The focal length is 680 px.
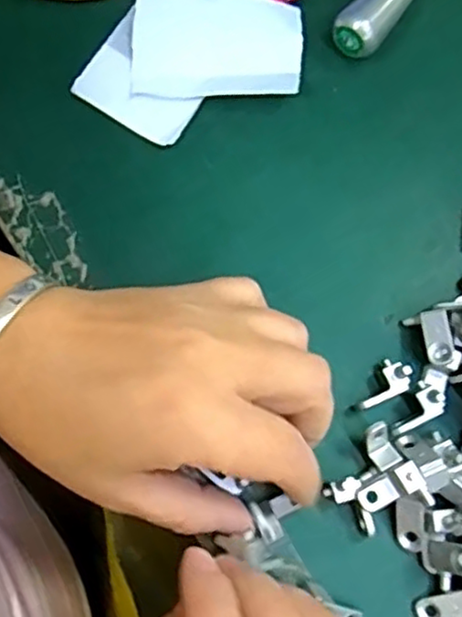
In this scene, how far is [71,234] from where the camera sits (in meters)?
0.282

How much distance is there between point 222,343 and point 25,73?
6.35 inches

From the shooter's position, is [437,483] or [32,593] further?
[32,593]

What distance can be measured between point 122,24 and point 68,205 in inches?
3.47

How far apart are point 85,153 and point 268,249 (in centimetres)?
9.0

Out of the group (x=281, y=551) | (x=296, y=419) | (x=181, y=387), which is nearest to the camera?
(x=181, y=387)

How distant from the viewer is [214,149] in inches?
11.49

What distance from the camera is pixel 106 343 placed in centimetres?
21.9

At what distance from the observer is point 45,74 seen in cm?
29.2

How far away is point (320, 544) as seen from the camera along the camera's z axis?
0.266 m

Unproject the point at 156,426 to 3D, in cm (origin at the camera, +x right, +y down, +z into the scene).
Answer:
(-2.3, 3.5, 20.6)

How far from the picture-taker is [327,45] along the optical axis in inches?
11.96

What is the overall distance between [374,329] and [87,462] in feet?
0.430

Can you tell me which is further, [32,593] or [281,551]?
[32,593]

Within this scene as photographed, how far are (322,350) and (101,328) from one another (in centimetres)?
10.1

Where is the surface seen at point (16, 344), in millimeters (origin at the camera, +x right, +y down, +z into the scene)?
(-70, 12, 217)

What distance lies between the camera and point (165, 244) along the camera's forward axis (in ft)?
0.931

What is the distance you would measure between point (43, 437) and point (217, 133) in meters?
0.151

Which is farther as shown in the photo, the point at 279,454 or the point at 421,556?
the point at 421,556

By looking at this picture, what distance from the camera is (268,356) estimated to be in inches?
8.98

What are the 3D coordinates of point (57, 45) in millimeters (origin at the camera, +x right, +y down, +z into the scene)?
(-78, -118, 294)

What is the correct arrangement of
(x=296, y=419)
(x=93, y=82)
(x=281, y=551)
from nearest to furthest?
(x=296, y=419) < (x=281, y=551) < (x=93, y=82)

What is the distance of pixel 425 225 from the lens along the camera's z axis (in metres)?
0.296
